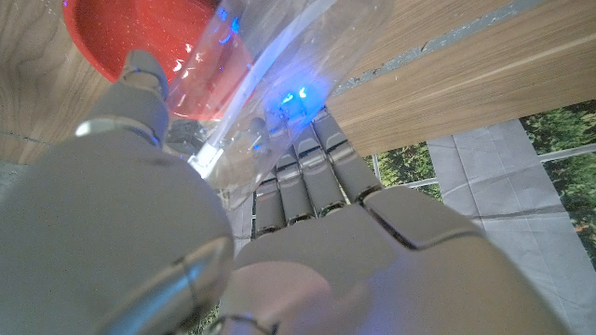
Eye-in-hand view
What's the range from the camera to the spot at pixel x=432, y=99? approximately 345 millimeters
Where along the depth axis is the spot at pixel x=523, y=194, counting from the camera? approximately 363 millimeters
Give the 3D distance separating the spot at pixel x=463, y=171 and the spot at pixel x=516, y=184. approximately 76 millimeters
